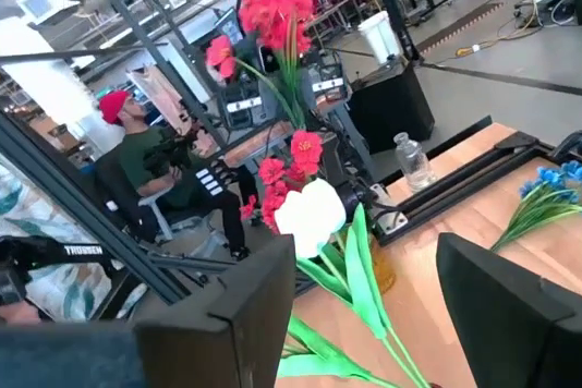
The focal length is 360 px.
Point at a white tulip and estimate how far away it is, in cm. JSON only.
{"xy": [311, 215], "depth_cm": 26.3}
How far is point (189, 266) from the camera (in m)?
0.636
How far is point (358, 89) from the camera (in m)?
2.833
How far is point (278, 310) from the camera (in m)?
0.085
